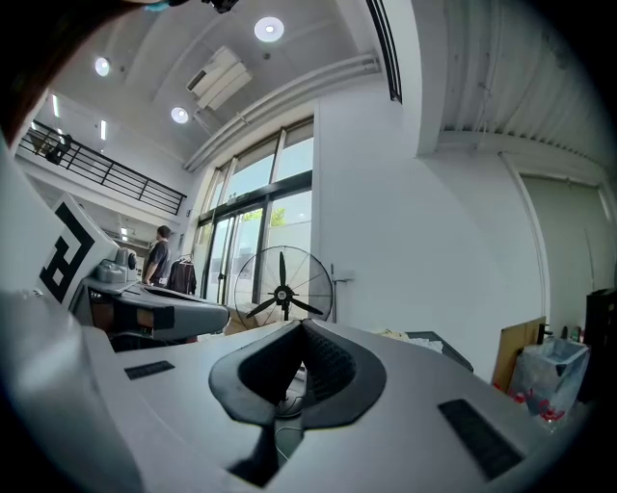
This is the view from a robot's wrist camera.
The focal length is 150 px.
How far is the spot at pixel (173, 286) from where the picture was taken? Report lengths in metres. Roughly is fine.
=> Roughly 2.1 m.
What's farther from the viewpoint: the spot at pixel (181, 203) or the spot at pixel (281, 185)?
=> The spot at pixel (181, 203), I'd say.
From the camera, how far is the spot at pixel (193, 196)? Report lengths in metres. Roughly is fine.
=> I'd say 3.3 m.
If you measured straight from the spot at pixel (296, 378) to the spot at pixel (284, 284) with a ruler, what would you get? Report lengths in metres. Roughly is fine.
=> It comes to 1.2 m.
